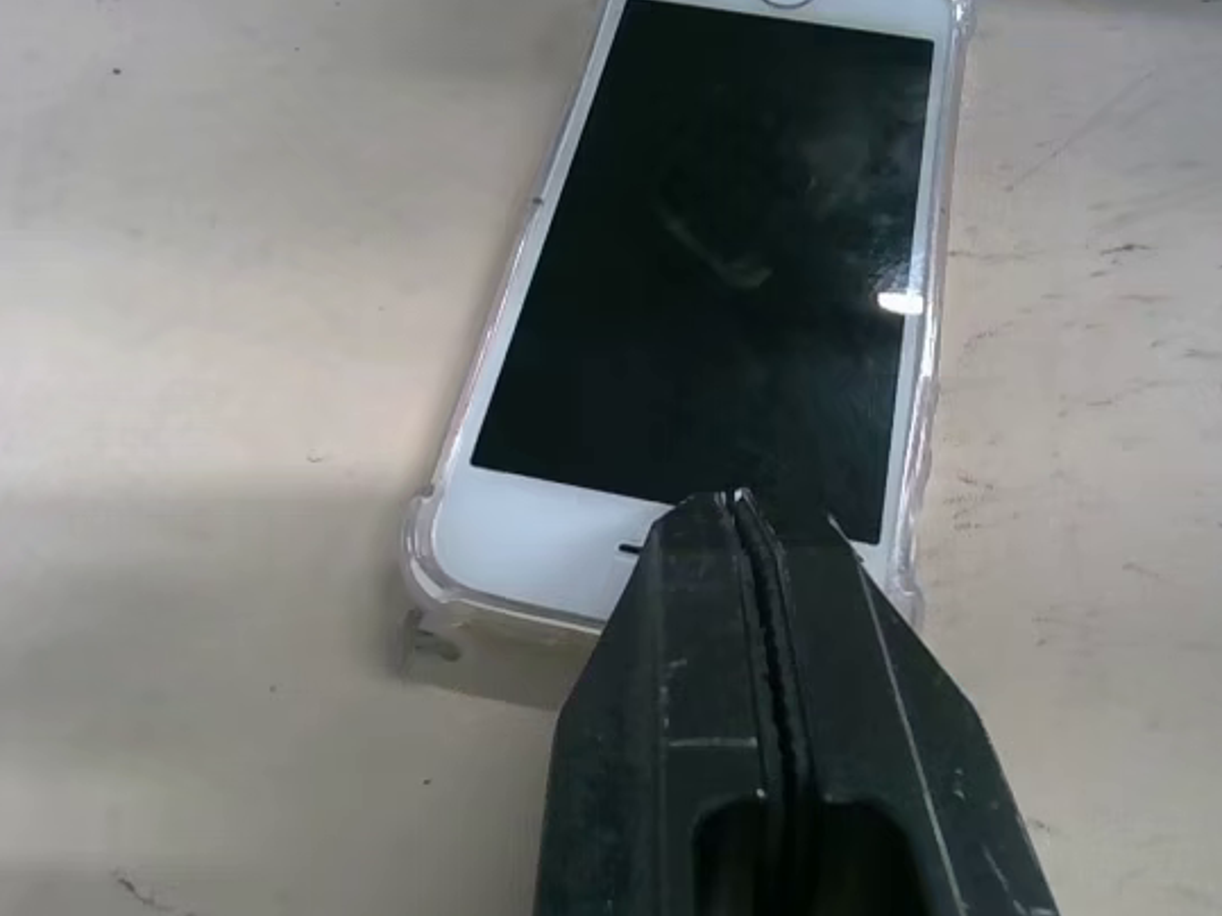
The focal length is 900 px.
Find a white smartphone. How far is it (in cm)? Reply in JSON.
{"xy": [713, 323], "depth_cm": 11.7}
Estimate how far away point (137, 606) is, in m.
0.10
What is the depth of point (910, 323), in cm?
11.9
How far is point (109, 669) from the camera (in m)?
0.10
